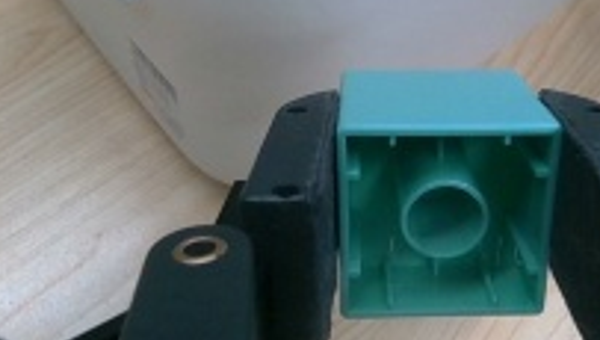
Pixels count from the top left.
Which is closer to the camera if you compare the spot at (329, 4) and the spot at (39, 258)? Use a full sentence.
Of the spot at (329, 4) and the spot at (39, 258), the shallower in depth is the spot at (329, 4).
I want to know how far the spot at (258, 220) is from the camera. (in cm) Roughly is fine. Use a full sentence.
From the lens, the spot at (258, 220) is about 8 cm away.
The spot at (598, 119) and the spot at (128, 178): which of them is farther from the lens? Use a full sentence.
Comparing the spot at (128, 178) and the spot at (598, 119), the more distant object is the spot at (128, 178).
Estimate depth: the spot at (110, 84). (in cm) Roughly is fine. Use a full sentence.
The range from the camera to the spot at (110, 84) is 27 cm.
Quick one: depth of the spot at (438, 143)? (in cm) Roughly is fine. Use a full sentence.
The camera sees the spot at (438, 143) at a depth of 10 cm.
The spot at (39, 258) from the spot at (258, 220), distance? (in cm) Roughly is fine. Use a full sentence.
In the real scene, the spot at (39, 258) and the spot at (258, 220) are separated by 18 cm, point to point.
